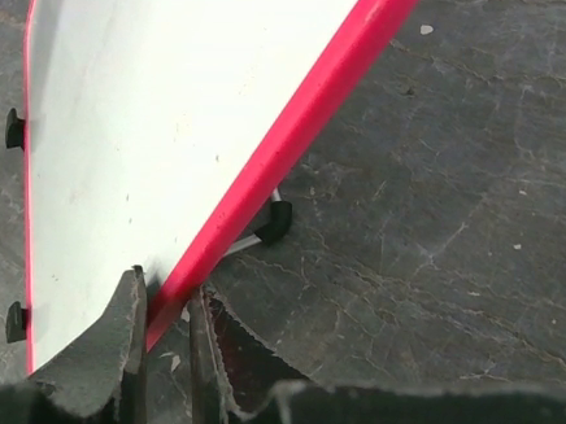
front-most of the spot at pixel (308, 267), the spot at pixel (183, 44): The spot at pixel (183, 44)
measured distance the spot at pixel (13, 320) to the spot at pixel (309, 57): 0.25 m
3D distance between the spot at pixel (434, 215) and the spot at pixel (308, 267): 0.06 m
